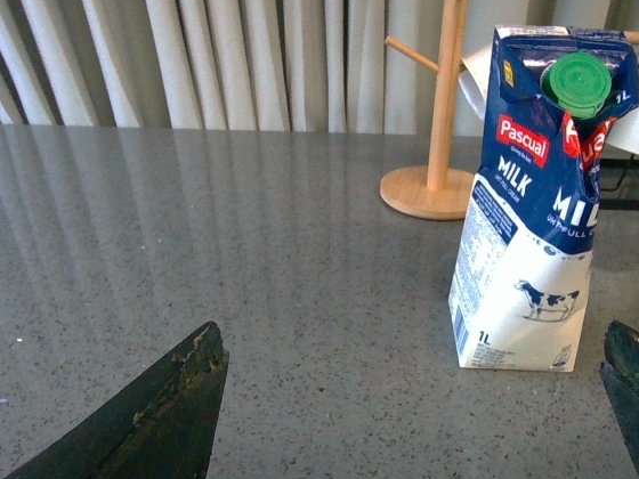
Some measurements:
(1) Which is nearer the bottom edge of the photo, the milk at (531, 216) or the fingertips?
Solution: the fingertips
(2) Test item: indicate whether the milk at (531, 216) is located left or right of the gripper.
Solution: right
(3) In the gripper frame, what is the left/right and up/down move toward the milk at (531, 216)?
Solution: right by 0.078 m / down by 0.042 m
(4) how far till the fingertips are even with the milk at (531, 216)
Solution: around 0.132 m
